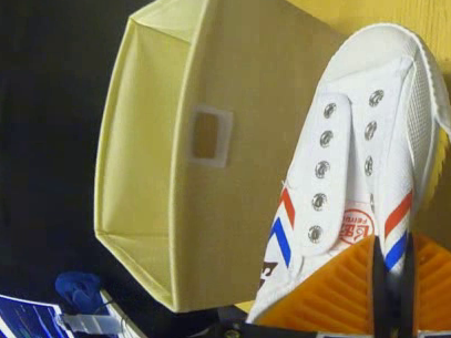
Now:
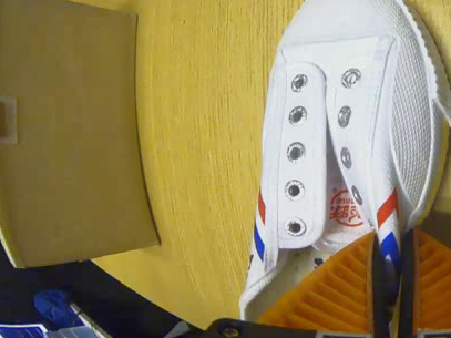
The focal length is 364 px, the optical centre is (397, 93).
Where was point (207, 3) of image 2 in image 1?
out of view
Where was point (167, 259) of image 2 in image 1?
hidden
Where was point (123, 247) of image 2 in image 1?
hidden
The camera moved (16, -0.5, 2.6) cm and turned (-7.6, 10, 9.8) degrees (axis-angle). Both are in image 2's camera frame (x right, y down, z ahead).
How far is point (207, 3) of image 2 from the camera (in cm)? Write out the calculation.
Match in image 1: out of view, so can't triangulate
Depth by eye ≈ 26.0 cm
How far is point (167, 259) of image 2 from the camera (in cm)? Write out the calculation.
Match in image 1: hidden, so can't triangulate
Depth by eye ≈ 27.4 cm
